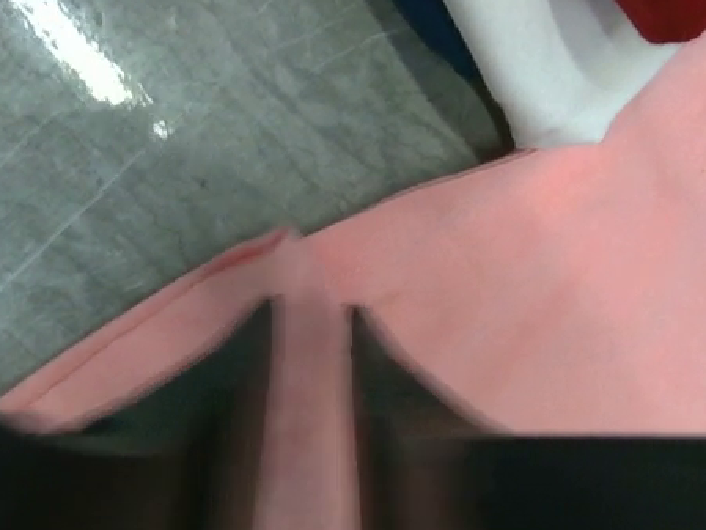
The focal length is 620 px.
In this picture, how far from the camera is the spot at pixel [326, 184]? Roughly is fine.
roughly 19 cm

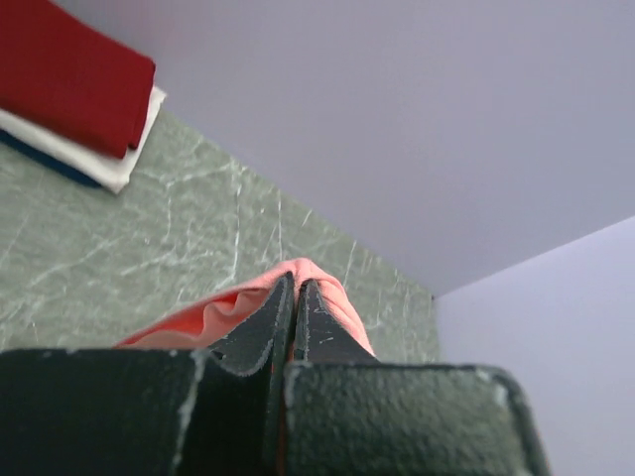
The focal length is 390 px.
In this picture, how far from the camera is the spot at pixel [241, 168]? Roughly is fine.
roughly 78 cm

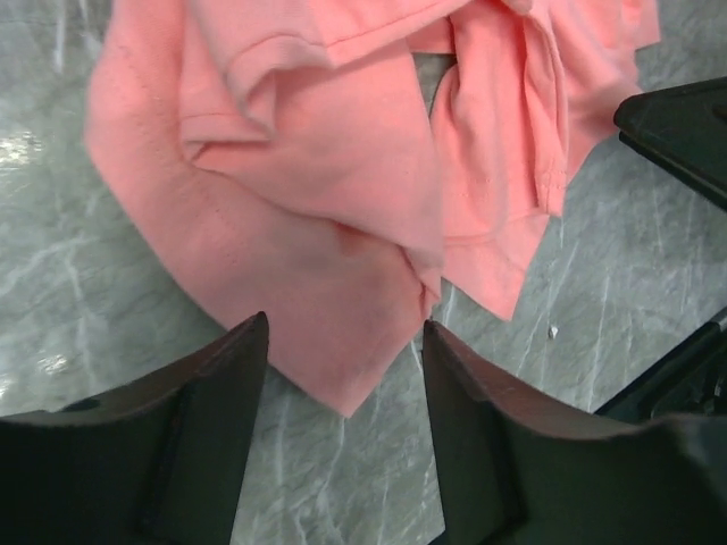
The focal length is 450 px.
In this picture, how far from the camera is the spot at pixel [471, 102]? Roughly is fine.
roughly 18 cm

